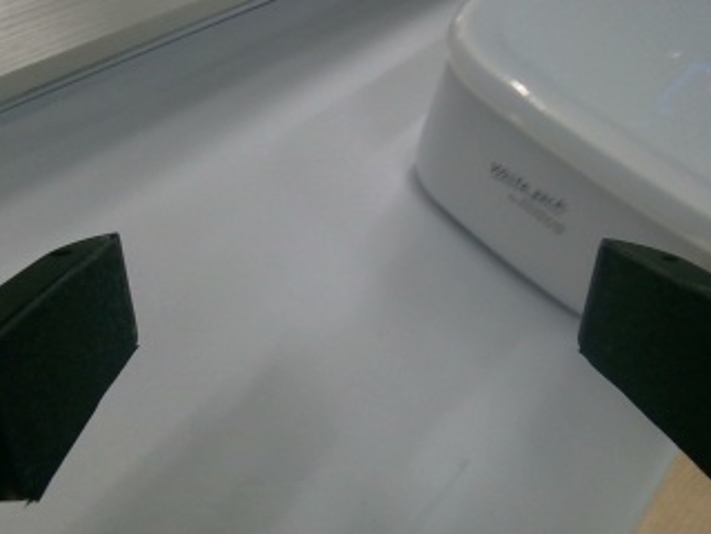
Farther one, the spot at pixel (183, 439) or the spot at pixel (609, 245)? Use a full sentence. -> Of the spot at pixel (183, 439) and the spot at pixel (609, 245), the more distant from the viewpoint is the spot at pixel (183, 439).
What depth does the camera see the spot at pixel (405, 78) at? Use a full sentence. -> The distance between the lens and the spot at pixel (405, 78) is 22.9 centimetres.
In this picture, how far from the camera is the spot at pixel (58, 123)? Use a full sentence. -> Looking through the camera, the spot at pixel (58, 123) is about 18.0 centimetres away.
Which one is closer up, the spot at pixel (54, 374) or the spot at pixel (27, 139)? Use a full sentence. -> Looking at the spot at pixel (54, 374) and the spot at pixel (27, 139), the camera sits closer to the spot at pixel (54, 374).
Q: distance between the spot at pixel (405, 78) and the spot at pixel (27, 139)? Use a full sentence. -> distance from the spot at pixel (405, 78) to the spot at pixel (27, 139) is roughly 16.3 centimetres
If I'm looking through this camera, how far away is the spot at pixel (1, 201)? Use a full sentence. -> The distance from the camera to the spot at pixel (1, 201) is 15.8 centimetres.
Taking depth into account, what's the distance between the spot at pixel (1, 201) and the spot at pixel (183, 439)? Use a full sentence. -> Measured in 3D, the distance from the spot at pixel (1, 201) to the spot at pixel (183, 439) is 10.7 centimetres.
